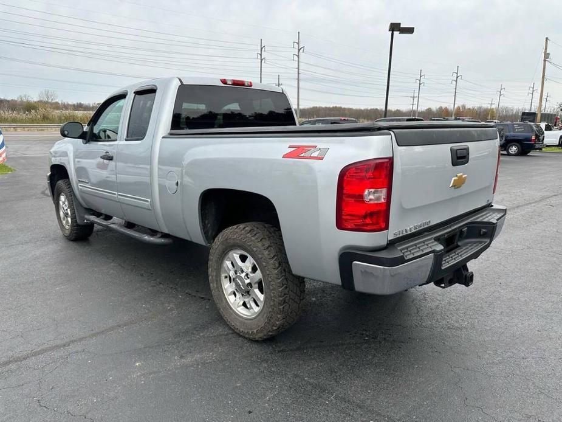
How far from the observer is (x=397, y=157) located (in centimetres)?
243

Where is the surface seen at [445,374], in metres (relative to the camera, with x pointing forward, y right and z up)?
(2.79, 1.10, -1.09)

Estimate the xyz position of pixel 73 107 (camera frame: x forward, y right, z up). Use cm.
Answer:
(5509, -2745, 1369)

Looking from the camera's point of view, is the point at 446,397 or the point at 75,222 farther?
the point at 75,222

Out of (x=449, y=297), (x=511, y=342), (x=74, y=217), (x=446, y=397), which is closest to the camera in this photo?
(x=446, y=397)

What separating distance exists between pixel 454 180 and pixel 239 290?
5.85 ft

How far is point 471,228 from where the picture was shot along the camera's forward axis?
322cm

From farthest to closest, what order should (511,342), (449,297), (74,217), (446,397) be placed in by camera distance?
(74,217)
(449,297)
(511,342)
(446,397)

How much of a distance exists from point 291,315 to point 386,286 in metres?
0.81

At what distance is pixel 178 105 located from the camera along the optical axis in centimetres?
388

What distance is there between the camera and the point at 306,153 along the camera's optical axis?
257cm

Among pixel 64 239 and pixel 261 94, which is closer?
pixel 261 94

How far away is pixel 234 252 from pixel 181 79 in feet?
5.95

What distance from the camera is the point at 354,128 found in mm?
2465

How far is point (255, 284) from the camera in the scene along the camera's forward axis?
3113mm

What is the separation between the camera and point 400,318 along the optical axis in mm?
3584

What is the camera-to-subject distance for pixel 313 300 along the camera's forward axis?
3938 millimetres

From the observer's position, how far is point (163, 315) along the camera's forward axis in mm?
3605

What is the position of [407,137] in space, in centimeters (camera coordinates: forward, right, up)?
(251, 76, 44)

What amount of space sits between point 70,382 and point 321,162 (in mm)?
2131

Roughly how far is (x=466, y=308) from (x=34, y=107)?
53.5 meters

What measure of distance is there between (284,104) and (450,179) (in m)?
2.56

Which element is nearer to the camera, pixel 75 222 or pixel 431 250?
pixel 431 250
